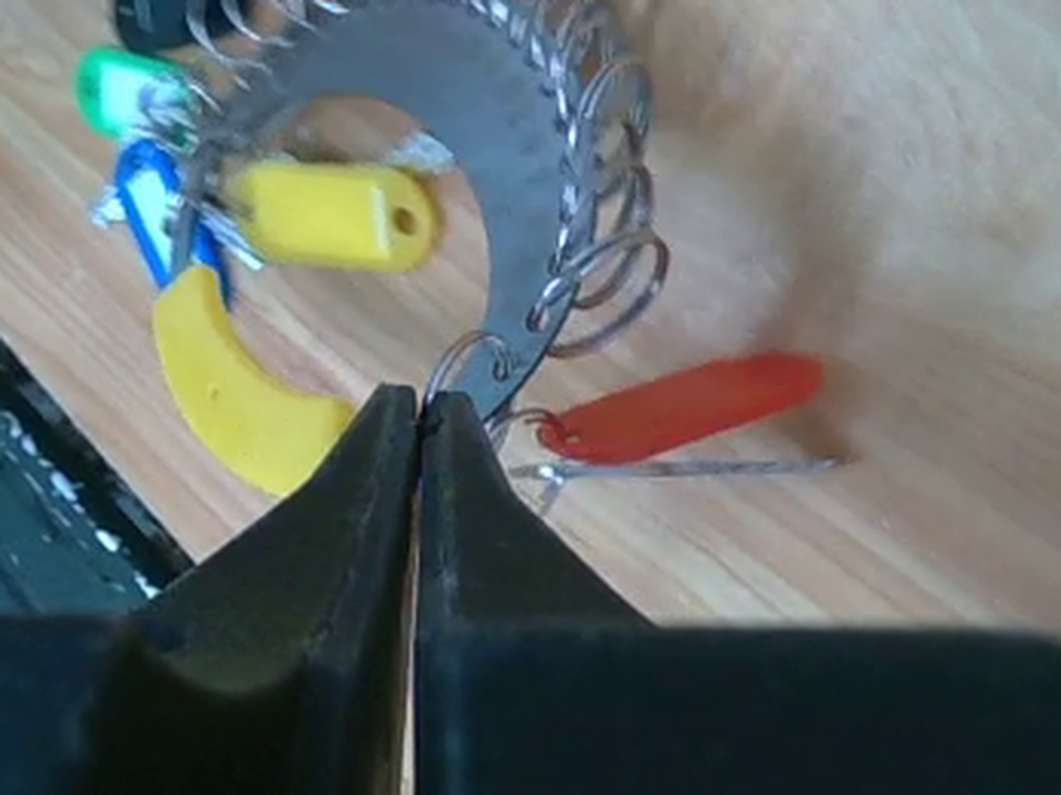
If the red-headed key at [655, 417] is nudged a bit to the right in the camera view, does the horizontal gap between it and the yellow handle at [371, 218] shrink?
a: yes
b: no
b: no
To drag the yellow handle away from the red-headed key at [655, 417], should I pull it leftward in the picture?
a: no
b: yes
b: yes
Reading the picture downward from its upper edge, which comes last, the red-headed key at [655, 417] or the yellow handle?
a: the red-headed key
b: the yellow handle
a: the red-headed key
